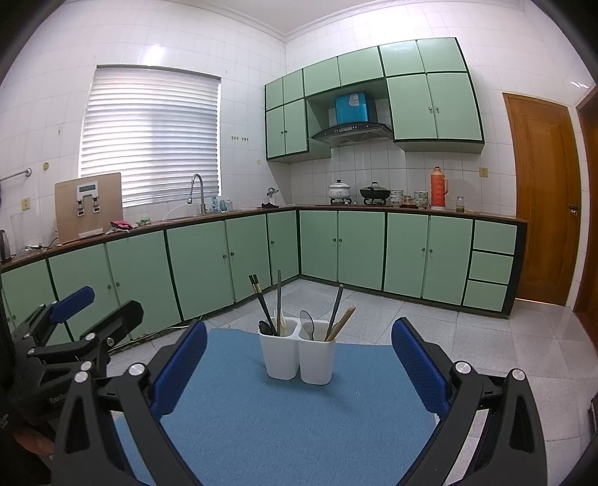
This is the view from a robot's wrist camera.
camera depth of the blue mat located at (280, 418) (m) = 0.3
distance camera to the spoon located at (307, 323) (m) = 0.4
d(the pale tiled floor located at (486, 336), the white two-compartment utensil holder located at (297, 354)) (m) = 1.5
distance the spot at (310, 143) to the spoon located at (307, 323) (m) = 2.2
